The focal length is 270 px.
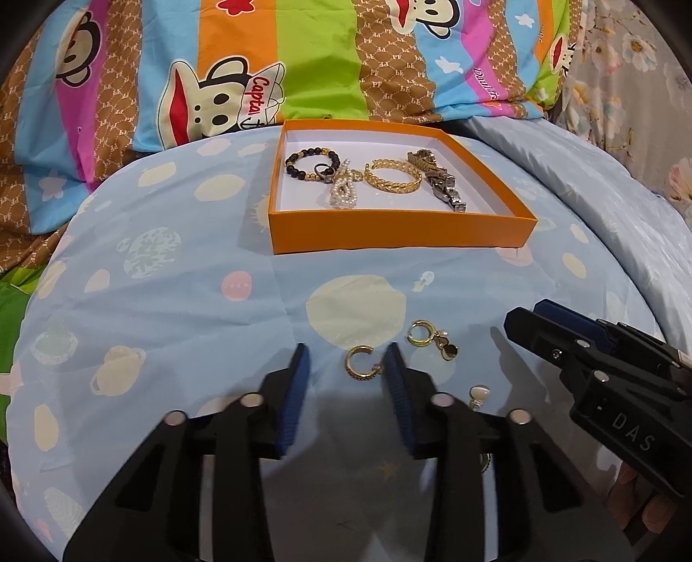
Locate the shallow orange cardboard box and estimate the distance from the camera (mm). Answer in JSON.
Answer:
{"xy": [398, 234], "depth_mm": 171}

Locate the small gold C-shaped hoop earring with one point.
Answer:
(363, 362)

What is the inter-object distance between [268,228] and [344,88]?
34.2 centimetres

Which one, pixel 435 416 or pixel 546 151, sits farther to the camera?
pixel 546 151

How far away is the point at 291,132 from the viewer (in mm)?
288

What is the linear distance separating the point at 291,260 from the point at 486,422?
0.457 feet

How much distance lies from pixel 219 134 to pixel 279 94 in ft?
0.41

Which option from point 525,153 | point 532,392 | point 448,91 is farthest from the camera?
point 448,91

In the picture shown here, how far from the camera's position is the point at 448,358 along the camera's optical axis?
0.427ft

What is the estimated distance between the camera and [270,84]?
1.103 feet

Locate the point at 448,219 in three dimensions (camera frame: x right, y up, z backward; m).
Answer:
(0.069, 0.041, -0.167)

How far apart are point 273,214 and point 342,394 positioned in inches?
4.07

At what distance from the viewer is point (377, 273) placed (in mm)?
165

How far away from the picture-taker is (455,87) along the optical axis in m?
0.41

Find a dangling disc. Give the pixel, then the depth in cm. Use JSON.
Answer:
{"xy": [450, 352], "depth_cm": 13.2}

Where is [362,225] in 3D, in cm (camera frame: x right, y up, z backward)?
(1.0, 3.4, -16.2)

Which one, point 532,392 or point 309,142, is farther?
point 309,142

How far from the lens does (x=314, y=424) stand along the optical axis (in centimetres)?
10.6

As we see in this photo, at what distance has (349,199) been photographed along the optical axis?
0.21 m

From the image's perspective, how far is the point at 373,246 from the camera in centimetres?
17.6

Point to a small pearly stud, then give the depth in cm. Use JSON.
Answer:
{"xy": [479, 396], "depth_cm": 11.6}
